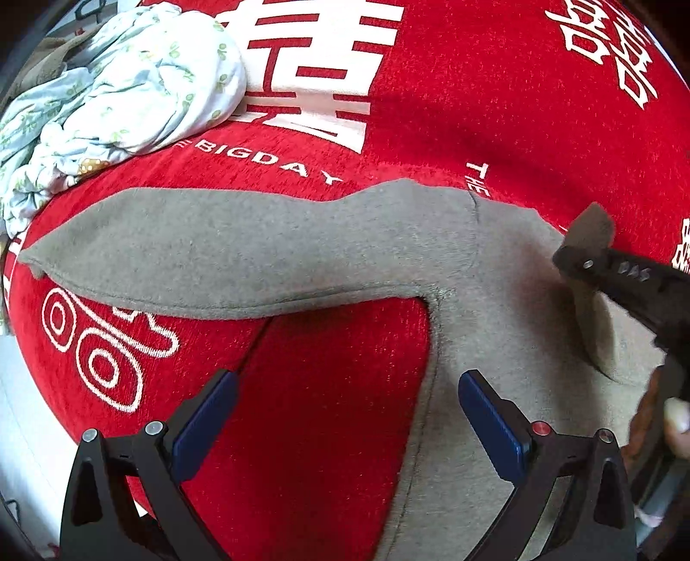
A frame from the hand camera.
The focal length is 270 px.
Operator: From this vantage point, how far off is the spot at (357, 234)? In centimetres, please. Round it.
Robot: About 21 cm.
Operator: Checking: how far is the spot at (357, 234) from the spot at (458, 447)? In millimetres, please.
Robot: About 165 mm.
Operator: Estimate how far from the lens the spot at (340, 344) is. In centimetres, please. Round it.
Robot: About 16 cm.
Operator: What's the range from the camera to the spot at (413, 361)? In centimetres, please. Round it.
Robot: About 15 cm.
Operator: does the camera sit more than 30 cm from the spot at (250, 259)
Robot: No.
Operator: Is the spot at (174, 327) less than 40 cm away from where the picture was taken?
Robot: Yes.
